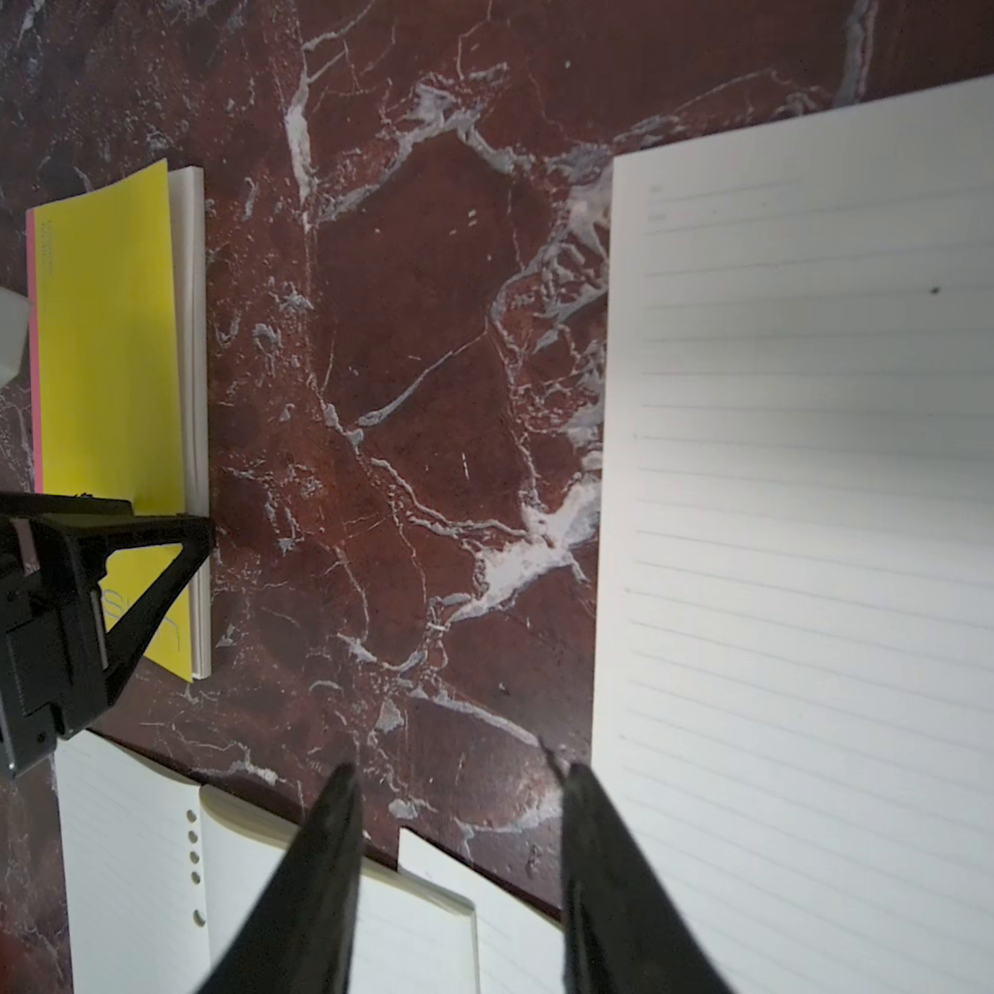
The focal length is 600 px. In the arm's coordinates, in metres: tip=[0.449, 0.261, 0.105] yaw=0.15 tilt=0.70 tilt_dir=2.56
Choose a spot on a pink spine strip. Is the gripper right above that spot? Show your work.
Pink spine strip: at (35, 409)
Going straight down, the gripper lands at: (623, 642)
Gap right in the image ≈ -0.348 m
Gap up in the image ≈ 0.067 m
Image right, in the arm's axes = (cos(yaw), sin(yaw)) = (cos(0.15), sin(0.15)) = (0.989, 0.149)
Image up, in the arm's axes = (-sin(yaw), cos(yaw)) = (-0.149, 0.989)
Move = gap right × image right + gap up × image up = -0.348 × (0.989, 0.149) + 0.067 × (-0.149, 0.989) = (-0.354, 0.014) m
Target = tip + move = (0.449, 0.261) + (-0.354, 0.014) = (0.095, 0.275) m
Distance to move = √((-0.354)² + 0.014²) = 0.354 m
Lined up (within 0.02 m)? 0.354 ≥ 0.02, so no
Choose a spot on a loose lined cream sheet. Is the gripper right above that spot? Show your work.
Loose lined cream sheet: at (955, 481)
Going straight down, the gripper lands at: (623, 642)
Gap right in the image ≈ 0.072 m
Gap up in the image ≈ 0.045 m
Image right, in the arm's axes = (cos(yaw), sin(yaw)) = (cos(0.15), sin(0.15)) = (0.989, 0.149)
Image up, in the arm's axes = (-sin(yaw), cos(yaw)) = (-0.149, 0.989)
Move = gap right × image right + gap up × image up = 0.072 × (0.989, 0.149) + 0.045 × (-0.149, 0.989) = (0.065, 0.055) m
Target = tip + move = (0.449, 0.261) + (0.065, 0.055) = (0.514, 0.316) m
Distance to move = √(0.065² + 0.055²) = 0.085 m
Lined up (within 0.02 m)? 0.085 ≥ 0.02, so no
